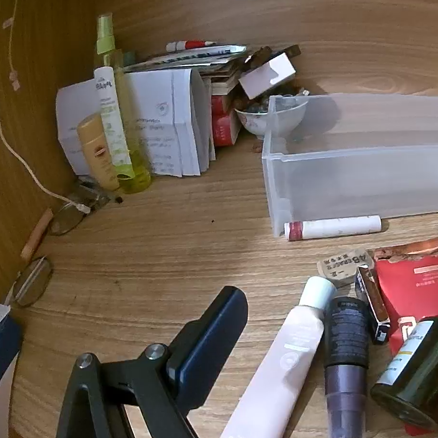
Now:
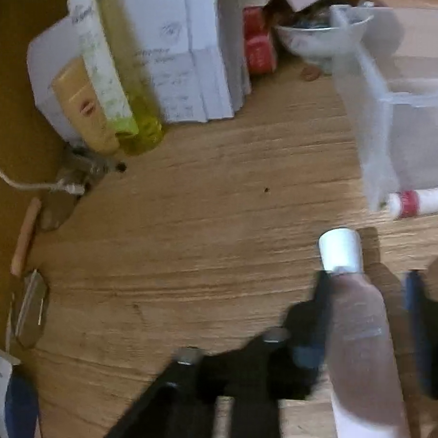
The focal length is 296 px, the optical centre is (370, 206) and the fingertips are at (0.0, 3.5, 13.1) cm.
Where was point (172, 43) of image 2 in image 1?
[162, 117]
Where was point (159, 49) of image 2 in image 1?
[153, 119]
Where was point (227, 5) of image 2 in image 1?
[199, 94]
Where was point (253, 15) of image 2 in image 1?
[219, 101]
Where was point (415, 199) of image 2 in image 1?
[300, 227]
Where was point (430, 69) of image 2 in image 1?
[352, 140]
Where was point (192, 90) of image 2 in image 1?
[174, 152]
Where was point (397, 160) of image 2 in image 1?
[292, 201]
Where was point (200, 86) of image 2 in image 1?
[179, 150]
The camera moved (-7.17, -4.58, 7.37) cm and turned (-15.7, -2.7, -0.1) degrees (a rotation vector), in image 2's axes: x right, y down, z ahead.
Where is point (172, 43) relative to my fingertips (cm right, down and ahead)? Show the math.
Match in image 1: (162, 117)
Lens distortion: too large to triangulate
Depth ≈ 16.1 cm
Right of the camera ≈ -15.1 cm
Down from the camera ≈ -12.3 cm
Offset = (right, down, depth) - fingertips = (-15.1, -12.3, 16.1) - (0.0, 3.5, 13.1) = (-15.1, -15.8, 3.0) cm
If I closed now, would that point be between the fingertips? no
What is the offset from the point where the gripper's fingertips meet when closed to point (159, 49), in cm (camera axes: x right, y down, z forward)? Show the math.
Match in image 1: (153, 119)
Lens distortion: too large to triangulate
Depth ≈ 16.2 cm
Right of the camera ≈ -16.5 cm
Down from the camera ≈ -12.3 cm
Offset = (right, down, depth) - fingertips = (-16.5, -12.3, 16.2) - (0.0, 3.5, 13.1) = (-16.5, -15.8, 3.1) cm
If I closed now, would that point be between the fingertips? no
